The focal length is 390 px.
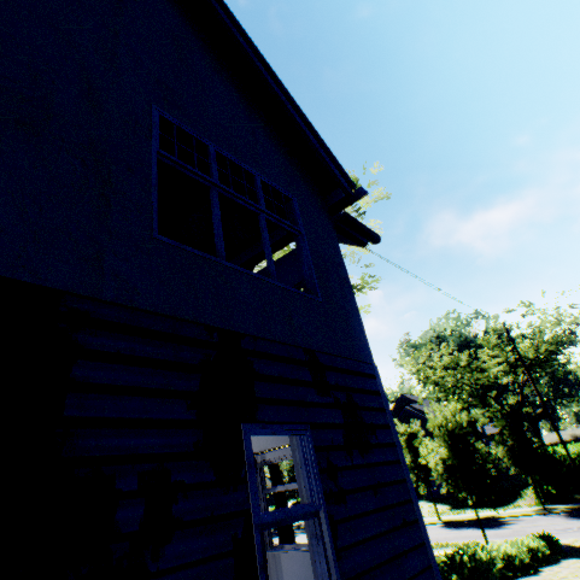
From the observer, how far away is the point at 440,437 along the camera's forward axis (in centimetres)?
2067

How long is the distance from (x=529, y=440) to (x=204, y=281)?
101 feet

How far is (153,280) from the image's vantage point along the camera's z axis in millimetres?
3484

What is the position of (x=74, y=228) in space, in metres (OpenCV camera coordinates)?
(-1.79, -0.51, 3.05)

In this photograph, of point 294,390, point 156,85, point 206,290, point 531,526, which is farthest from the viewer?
point 531,526

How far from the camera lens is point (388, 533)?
468 cm

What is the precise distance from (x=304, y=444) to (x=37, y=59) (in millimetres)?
4728

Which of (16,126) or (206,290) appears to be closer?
(16,126)

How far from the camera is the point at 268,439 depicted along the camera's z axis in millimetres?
8480

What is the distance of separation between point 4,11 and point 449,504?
4398 centimetres

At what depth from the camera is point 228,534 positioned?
3.04 meters

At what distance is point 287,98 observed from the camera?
7031 mm

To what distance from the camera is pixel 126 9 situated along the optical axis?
508 centimetres

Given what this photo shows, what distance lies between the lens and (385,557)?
444 cm

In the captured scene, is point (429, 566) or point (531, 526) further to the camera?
point (531, 526)

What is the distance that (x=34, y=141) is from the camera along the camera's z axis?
10.1ft

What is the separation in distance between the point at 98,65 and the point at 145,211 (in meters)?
1.94

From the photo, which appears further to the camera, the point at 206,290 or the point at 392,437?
the point at 392,437

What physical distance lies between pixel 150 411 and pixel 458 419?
20.5m

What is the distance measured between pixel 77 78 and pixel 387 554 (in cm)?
612

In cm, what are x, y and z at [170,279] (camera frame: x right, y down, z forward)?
(-116, -11, 365)

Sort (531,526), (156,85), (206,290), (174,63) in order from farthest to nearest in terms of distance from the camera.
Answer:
(531,526) → (174,63) → (156,85) → (206,290)

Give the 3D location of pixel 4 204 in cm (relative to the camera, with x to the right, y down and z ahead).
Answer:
(-211, -63, 267)
